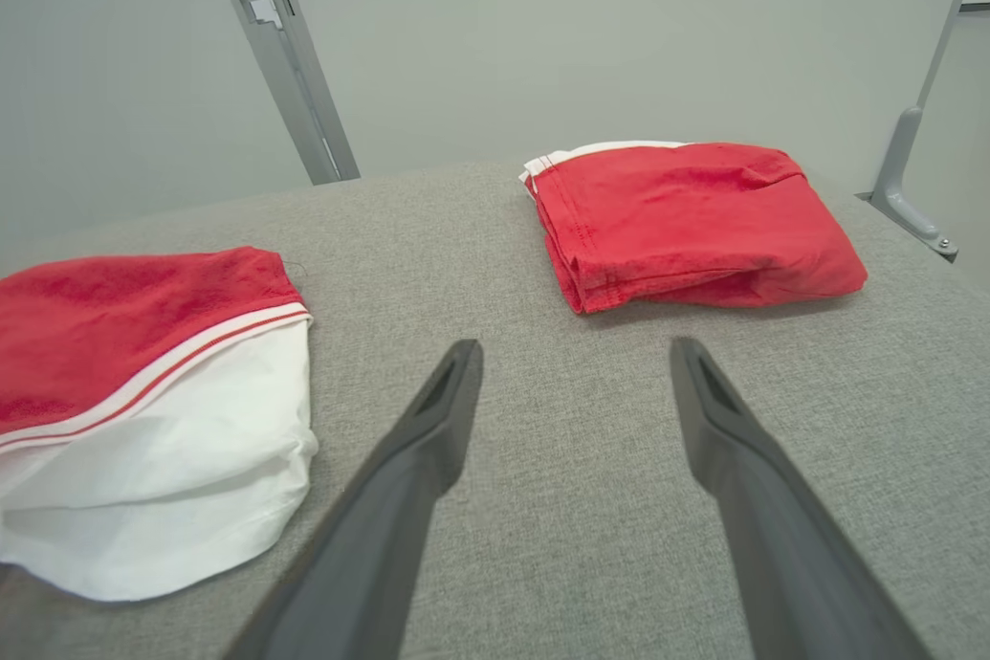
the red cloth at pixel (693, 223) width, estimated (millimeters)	159
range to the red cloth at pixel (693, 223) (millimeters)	264
